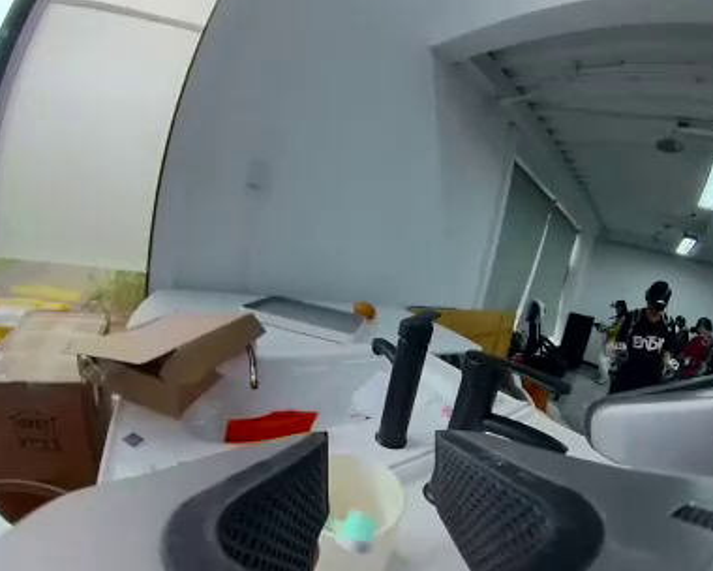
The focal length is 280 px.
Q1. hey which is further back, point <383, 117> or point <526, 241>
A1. point <526, 241>

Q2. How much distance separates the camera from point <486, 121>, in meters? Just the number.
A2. 1.95

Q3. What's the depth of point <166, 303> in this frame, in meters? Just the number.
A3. 0.87

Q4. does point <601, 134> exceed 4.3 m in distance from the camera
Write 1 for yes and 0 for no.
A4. 0

